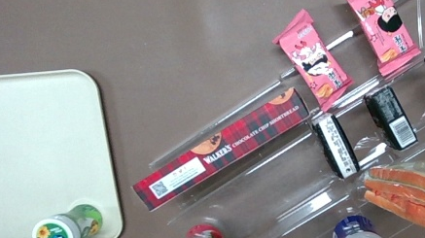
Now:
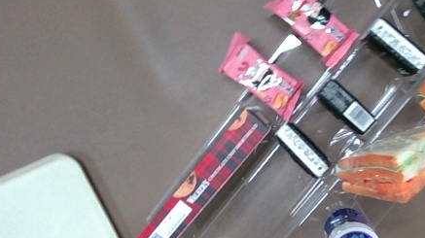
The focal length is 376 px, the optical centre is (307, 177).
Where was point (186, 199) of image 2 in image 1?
[203, 158]
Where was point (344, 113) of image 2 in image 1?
[390, 124]
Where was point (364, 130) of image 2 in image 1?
[403, 147]
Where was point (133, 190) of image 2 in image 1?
[144, 131]
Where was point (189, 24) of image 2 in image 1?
out of view
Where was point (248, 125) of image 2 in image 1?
[289, 105]
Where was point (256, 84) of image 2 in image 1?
[307, 66]
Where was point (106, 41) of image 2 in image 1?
out of view
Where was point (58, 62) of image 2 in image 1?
out of view
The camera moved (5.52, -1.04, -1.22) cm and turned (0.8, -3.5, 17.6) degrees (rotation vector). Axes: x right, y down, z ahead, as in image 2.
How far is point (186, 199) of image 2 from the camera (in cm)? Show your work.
In image 1: (203, 158)
Lens distortion: small
With the camera's turn undone = (203, 158) rotated by (-0.8, 3.5, -17.6) degrees = (227, 192)
Shift in x = 227 - 186 = 41 px
Pixels from centre = 227 - 307 = -80 px
Depth = (focal length · move right - pixels from centre · move ahead) / shift = (376 · 5.52 - (-80) · (-1.22)) / 41 = (2075.52 - 97.6) / 41 = 1977.92 / 41 = 48.2 cm
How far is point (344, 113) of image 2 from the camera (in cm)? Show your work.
In image 1: (390, 124)
Lens distortion: small
With the camera's turn undone = (390, 124) rotated by (-0.8, 3.5, -17.6) degrees = (394, 102)
Shift in x = 394 - 344 = 50 px
Pixels from centre = 394 - 307 = 87 px
Depth = (focal length · move right - pixels from centre · move ahead) / shift = (376 · 5.52 - 87 · (-1.22)) / 50 = (2075.52 - (-106.14)) / 50 = 2181.66 / 50 = 43.6 cm
